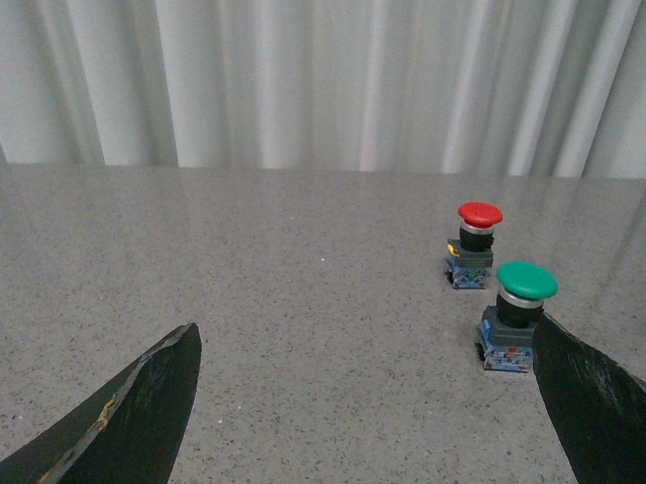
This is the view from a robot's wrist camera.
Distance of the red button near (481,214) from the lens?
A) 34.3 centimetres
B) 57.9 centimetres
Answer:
A
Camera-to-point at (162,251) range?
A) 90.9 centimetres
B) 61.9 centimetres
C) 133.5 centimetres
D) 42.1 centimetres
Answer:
D
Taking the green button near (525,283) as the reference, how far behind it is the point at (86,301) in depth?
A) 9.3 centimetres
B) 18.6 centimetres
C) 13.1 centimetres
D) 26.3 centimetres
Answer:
A
